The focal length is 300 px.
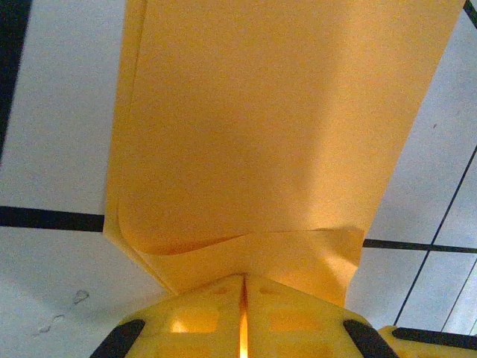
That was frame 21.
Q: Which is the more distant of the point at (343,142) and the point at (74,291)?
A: point at (343,142)
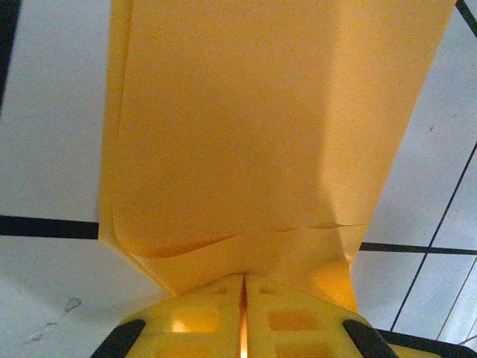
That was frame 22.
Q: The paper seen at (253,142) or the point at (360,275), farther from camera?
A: point at (360,275)
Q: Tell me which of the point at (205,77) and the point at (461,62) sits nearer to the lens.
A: point at (205,77)
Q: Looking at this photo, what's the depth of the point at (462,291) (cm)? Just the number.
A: 23.6
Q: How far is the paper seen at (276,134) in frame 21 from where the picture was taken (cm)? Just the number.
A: 8.1
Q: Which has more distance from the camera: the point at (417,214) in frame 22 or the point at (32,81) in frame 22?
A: point at (417,214) in frame 22
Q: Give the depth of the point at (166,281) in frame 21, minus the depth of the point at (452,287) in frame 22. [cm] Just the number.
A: -14.2
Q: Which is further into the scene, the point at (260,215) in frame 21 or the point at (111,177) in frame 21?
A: point at (260,215) in frame 21
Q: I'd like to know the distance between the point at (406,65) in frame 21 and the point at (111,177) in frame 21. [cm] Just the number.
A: 10.3
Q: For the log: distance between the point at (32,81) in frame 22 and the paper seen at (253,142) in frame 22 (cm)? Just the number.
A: 4.9
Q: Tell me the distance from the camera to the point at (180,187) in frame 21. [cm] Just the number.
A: 7.1
